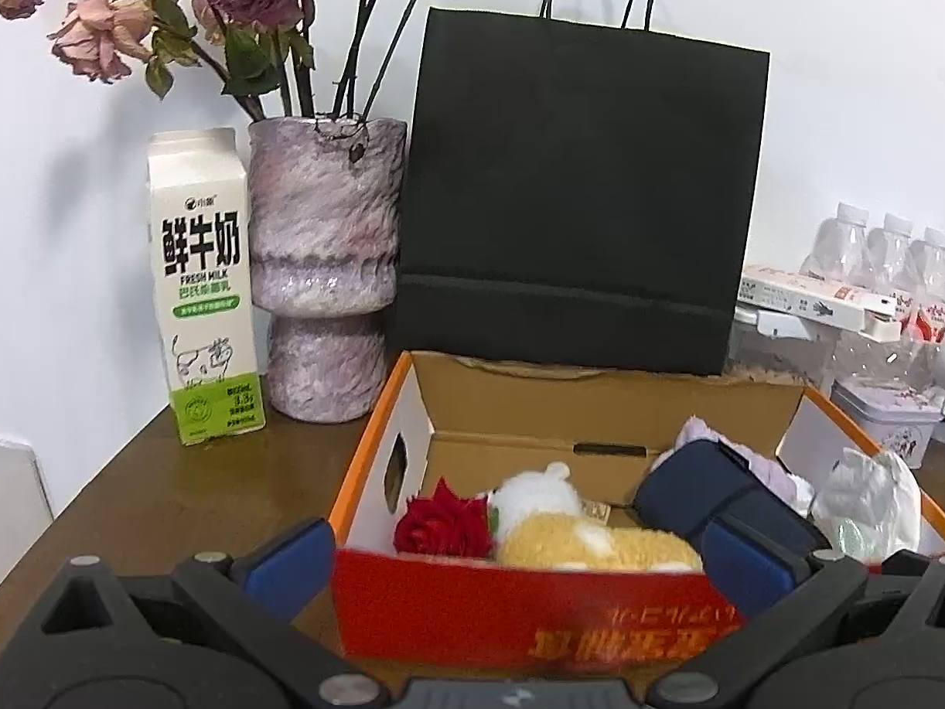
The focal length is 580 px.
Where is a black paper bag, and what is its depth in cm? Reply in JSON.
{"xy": [581, 186], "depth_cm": 38.9}
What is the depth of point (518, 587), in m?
0.22
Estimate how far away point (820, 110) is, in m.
0.46
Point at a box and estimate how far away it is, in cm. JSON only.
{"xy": [473, 424], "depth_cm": 44.0}
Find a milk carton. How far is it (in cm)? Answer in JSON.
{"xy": [198, 183], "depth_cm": 33.5}
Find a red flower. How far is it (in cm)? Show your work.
Location: (443, 525)
Edges: (404, 513), (487, 520)
Apparent span = √((487 - 404)² + (520 - 513)²) = 83 px
True span ≈ 4.3 cm
Depth = focal length × true span / apparent span = 580 × 4.3 / 83 = 30.0 cm
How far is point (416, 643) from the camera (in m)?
0.23
